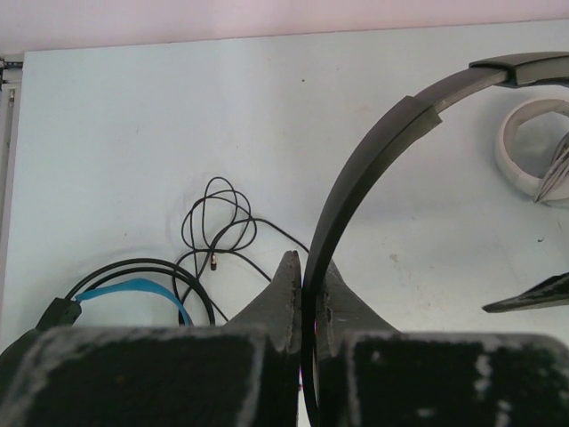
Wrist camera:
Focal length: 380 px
How far does the camera sit from point (162, 191)? In centimeters, please.
Answer: Approximately 55.5cm
Work out which of point (311, 218) and point (344, 72) is closer to the camera.
Answer: Point (311, 218)
Pick the farther one: point (225, 115) or point (228, 351).
Answer: Point (225, 115)
What is the true 3D distance from point (162, 191) to point (225, 115)? In centimeters, please.
Answer: Approximately 15.8cm
how far apart point (311, 218) and point (228, 351)
In centimeters, please.
Answer: Approximately 51.8cm
Compute the depth of point (224, 52) in camera coordinates. In centimeters, please.
Answer: Approximately 66.3cm
